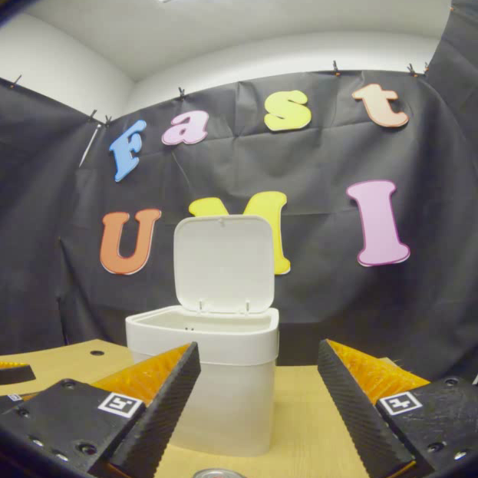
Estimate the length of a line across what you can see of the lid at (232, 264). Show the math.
Physical span ≈ 18.9 cm
Edge pixels: (174, 264), (273, 264)
Span in the image = 273 - 174 = 99 px
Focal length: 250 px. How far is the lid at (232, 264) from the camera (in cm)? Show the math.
Depth = focal length · physical span / span in the image = 250 · 18.9 / 99 = 47.7 cm
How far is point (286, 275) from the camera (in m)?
0.735
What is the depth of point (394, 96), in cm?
69.9
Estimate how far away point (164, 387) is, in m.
0.087
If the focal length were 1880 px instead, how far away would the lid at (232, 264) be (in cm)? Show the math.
Depth = focal length · physical span / span in the image = 1880 · 18.9 / 99 = 358.9 cm
